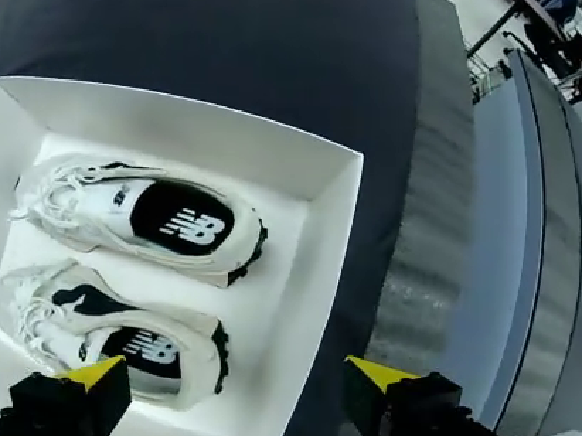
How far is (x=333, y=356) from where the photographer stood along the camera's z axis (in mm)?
318

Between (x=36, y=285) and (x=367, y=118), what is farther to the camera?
(x=367, y=118)

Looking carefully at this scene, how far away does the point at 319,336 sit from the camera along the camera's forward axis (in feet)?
0.584

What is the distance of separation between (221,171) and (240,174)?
2.3 cm

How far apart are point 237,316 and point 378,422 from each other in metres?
0.250

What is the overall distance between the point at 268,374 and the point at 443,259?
27.4cm

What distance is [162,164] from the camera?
32.5cm

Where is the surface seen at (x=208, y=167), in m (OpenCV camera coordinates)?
(-0.089, -0.057, 0.320)

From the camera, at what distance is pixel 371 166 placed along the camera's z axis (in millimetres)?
376

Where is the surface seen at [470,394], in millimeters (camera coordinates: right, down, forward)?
(307, 264, 357)

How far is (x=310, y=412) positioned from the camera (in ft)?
0.984

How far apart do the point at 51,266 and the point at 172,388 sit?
18.8cm

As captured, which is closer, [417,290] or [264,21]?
[417,290]

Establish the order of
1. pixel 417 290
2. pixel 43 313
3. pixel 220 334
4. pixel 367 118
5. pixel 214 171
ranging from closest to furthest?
pixel 43 313, pixel 220 334, pixel 214 171, pixel 417 290, pixel 367 118

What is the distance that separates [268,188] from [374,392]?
0.273m

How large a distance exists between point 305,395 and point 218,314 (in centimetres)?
14.0

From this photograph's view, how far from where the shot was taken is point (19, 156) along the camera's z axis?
255 mm

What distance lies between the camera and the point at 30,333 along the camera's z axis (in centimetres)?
18.1

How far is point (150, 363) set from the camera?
0.241m

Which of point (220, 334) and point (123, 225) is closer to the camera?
point (123, 225)

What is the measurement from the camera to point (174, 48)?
36.1 centimetres

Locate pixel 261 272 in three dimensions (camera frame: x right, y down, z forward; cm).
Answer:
(-3.2, 5.9, 31.9)

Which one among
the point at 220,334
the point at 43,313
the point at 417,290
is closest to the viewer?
the point at 43,313
